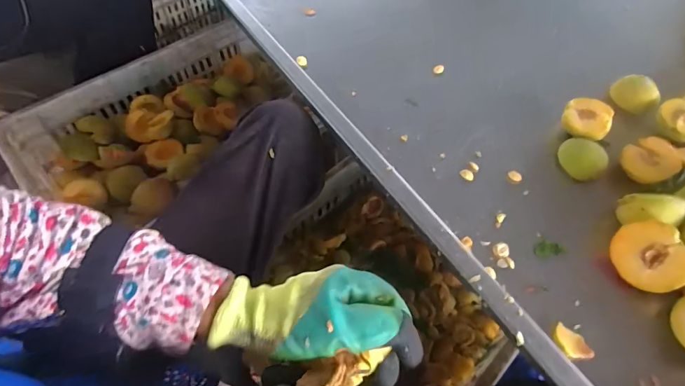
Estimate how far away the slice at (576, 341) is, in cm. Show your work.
Edges: (557, 322), (587, 360)
Real span ≈ 4.4 cm
Span in the image = √((587 − 557)² + (360 − 322)²) = 48 px
Focal length ≈ 410 px
Distance = focal length × real span / span in the image = 410 × 4.4 / 48 = 37.6 cm
